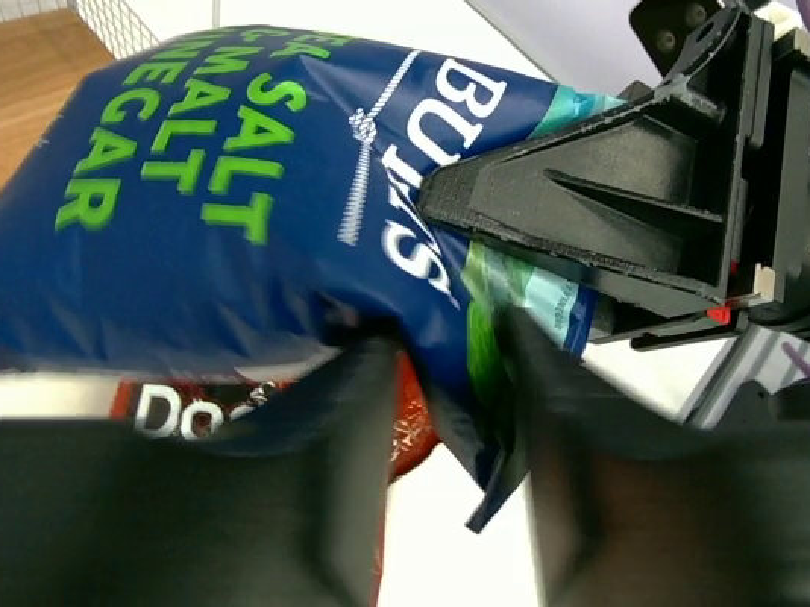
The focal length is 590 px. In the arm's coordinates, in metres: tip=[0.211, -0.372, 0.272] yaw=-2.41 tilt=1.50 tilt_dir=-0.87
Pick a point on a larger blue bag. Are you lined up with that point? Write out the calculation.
Larger blue bag: at (210, 219)
Going straight down, the gripper lands at: (314, 521)
Gap right in the picture ≈ -0.061 m
Gap up in the picture ≈ 0.006 m
Picture right, in the arm's axes = (cos(yaw), sin(yaw)) = (cos(-2.41), sin(-2.41)) = (-0.744, -0.668)
Picture up, in the arm's axes = (-sin(yaw), cos(yaw)) = (0.668, -0.744)
Move = gap right · picture right + gap up · picture up = -0.061 · (-0.744, -0.668) + 0.006 · (0.668, -0.744) = (0.049, 0.036) m
New position = tip + move = (0.211, -0.372) + (0.049, 0.036) = (0.260, -0.336) m
Length of the move = √(0.049² + 0.036²) = 0.061 m
Lined up (within 0.02 m)? 0.061 ≥ 0.02, so no
